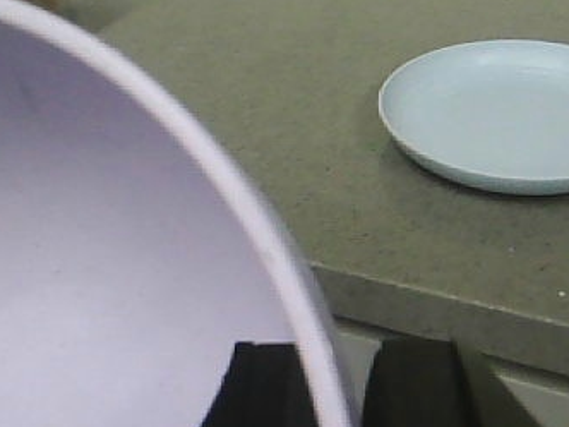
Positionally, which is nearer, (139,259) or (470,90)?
(139,259)

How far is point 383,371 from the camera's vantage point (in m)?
0.11

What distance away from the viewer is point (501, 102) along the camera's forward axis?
2.218ft

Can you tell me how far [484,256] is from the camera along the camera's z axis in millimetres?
547

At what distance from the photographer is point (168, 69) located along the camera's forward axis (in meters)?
0.80

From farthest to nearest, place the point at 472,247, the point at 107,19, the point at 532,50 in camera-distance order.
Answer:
the point at 107,19 > the point at 532,50 > the point at 472,247

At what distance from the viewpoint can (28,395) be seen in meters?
0.17

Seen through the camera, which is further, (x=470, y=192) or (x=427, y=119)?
(x=427, y=119)

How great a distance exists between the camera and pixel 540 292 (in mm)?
515

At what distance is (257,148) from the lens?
2.221 ft

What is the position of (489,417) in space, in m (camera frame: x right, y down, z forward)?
(0.023, 0.023, 0.094)

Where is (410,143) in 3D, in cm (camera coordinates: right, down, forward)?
(9.3, -5.2, 61.8)

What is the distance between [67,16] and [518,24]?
0.48m

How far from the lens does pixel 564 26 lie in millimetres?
826

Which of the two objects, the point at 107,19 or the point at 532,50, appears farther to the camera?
the point at 107,19

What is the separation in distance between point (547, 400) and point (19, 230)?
1.435 ft

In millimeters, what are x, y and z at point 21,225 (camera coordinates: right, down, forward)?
(-49, 2, 164)

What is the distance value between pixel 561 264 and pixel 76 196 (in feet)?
1.43

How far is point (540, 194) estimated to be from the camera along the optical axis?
1.882 ft

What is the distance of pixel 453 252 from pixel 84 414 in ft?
1.34

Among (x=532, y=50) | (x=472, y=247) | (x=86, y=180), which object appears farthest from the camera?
(x=532, y=50)

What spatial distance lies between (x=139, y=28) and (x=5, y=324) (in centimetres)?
76.1
